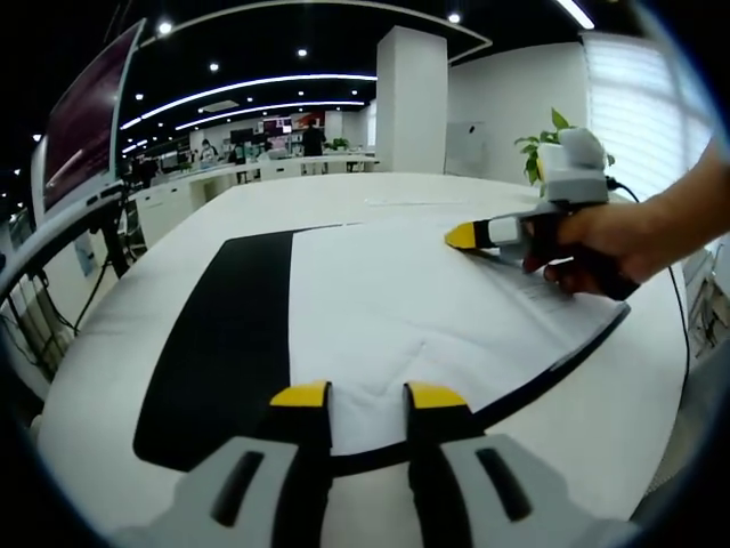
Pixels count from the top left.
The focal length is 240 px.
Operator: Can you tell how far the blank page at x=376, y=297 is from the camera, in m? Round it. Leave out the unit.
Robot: 0.2
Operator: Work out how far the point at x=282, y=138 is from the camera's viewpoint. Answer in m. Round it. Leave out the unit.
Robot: 4.0
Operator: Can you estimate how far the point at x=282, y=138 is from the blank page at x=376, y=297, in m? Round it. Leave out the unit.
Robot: 5.0
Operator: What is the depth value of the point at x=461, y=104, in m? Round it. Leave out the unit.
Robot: 2.9
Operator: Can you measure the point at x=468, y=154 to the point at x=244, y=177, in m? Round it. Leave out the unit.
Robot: 4.9
